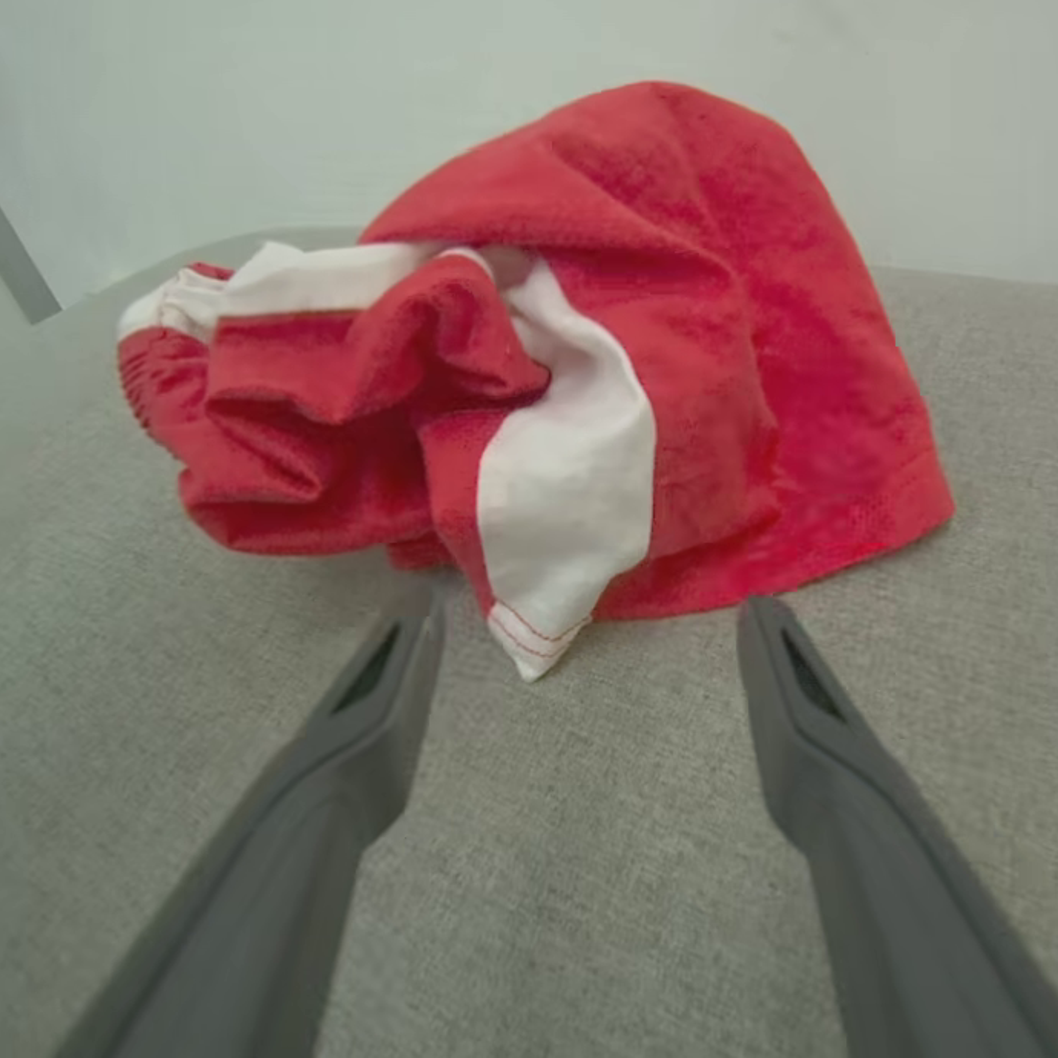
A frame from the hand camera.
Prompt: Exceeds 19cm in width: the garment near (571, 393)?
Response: No.

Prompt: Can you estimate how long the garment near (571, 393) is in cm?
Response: It's 17.7cm long.

